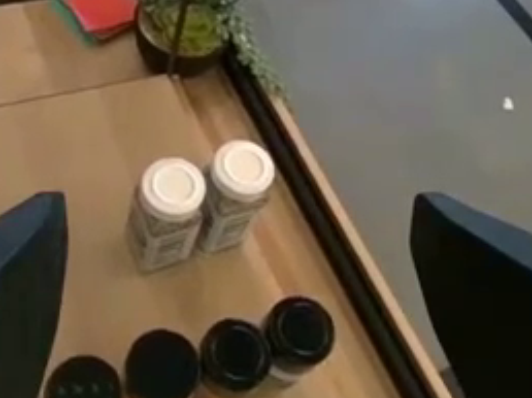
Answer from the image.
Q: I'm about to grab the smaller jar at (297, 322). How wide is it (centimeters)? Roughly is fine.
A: 4
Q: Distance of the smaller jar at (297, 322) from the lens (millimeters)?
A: 424
